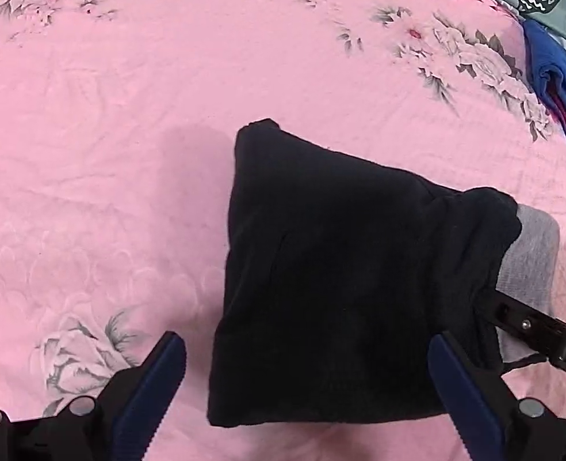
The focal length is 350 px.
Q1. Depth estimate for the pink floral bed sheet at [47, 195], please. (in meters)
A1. 0.219 meters.

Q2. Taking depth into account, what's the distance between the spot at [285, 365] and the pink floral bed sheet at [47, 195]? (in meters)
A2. 0.206 meters.

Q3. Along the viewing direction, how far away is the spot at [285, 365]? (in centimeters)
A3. 16.5 centimeters.

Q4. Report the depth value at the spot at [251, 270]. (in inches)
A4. 7.1 inches.

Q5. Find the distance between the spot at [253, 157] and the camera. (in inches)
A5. 8.1 inches.

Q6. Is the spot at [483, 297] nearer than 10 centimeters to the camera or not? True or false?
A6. False.

